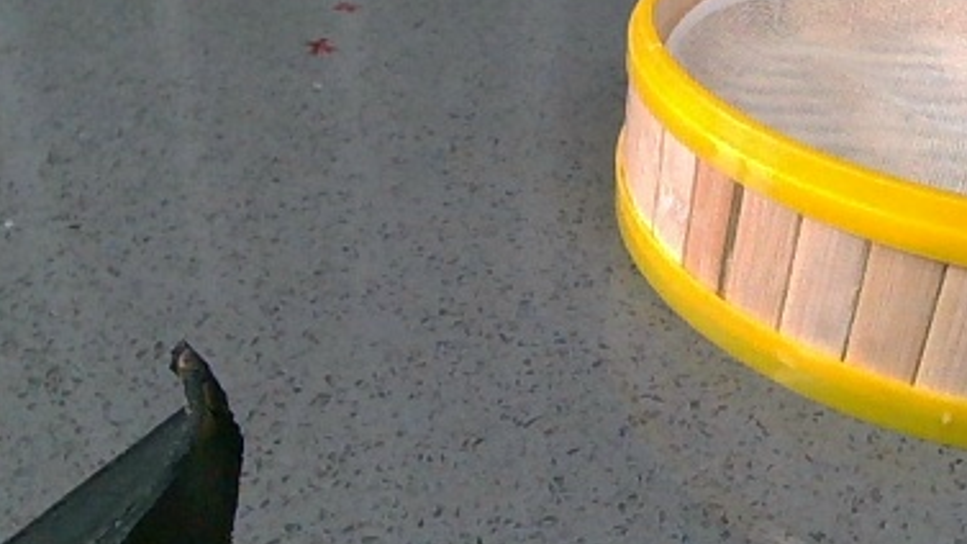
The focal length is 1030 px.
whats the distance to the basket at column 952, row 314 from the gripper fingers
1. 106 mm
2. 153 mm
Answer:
2
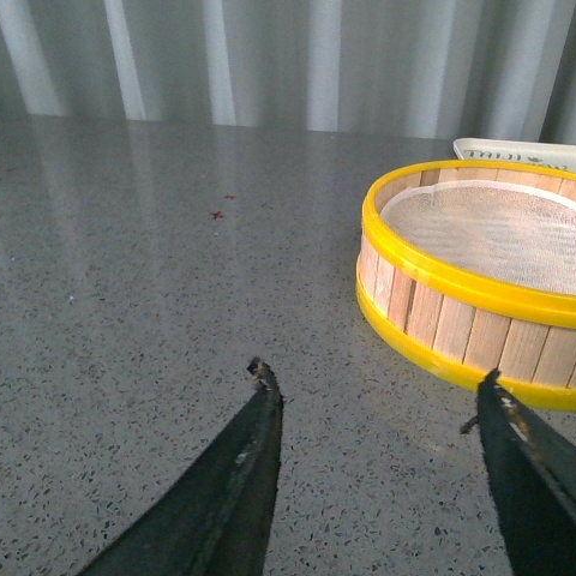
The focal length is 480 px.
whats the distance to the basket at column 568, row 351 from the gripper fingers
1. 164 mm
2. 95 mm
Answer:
1
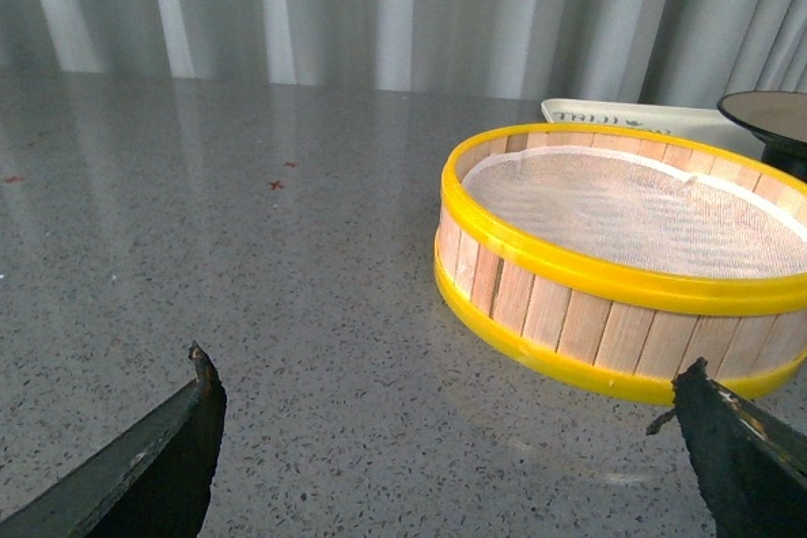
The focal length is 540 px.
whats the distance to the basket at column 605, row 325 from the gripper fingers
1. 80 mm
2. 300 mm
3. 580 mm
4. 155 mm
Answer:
4
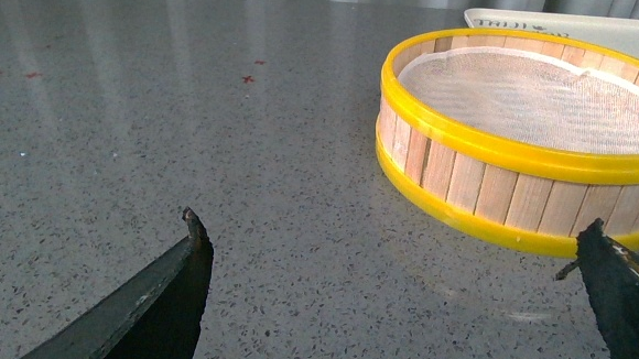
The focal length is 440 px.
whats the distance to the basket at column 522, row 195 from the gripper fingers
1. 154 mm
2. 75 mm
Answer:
1
